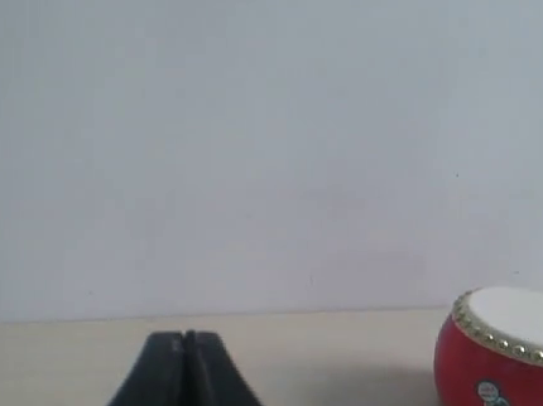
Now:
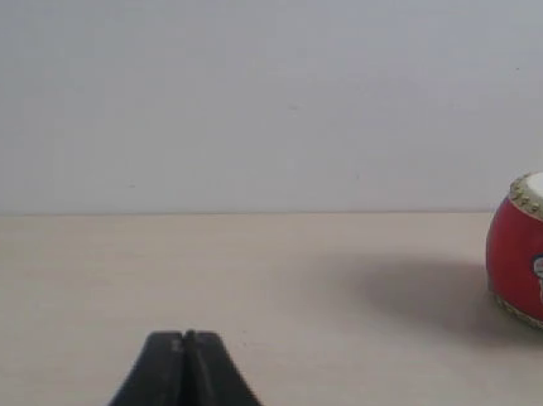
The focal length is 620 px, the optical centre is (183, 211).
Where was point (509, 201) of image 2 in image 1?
[453, 321]
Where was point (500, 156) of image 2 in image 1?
[447, 257]
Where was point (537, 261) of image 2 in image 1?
[481, 385]
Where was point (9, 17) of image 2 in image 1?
out of view
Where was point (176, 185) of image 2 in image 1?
[137, 292]
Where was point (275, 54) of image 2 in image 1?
[230, 169]
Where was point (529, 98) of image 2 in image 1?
[470, 205]
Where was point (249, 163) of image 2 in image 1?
[208, 268]
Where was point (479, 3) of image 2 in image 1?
[418, 121]
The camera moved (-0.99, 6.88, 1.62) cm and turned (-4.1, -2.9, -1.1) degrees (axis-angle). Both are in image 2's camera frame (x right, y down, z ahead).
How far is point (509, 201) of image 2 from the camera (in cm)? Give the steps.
Same point in image 1: (453, 321)
Lens distortion: small
With the camera's turn undone = (453, 321) rotated by (4.1, 2.9, 1.1) degrees = (486, 283)
Parallax in y = 283 - 201 = 82 px
Pixels from centre = 283 - 211 = 72 px
Depth = (focal length * move down - pixels from centre * move ahead) / parallax = (620 * 6.88 - 72 * 1.62) / 82 = (4265.6 - 116.64) / 82 = 4148.96 / 82 = 50.6 cm
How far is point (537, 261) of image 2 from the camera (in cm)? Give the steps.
Same point in image 1: (481, 385)
Lens distortion: small
With the camera's turn undone = (481, 385) rotated by (4.1, 2.9, 1.1) degrees = (512, 348)
Parallax in y = 348 - 261 = 87 px
Pixels from centre = 348 - 211 = 137 px
Depth = (focal length * move down - pixels from centre * move ahead) / parallax = (620 * 6.88 - 137 * 1.62) / 87 = (4265.6 - 221.94) / 87 = 4043.66 / 87 = 46.5 cm
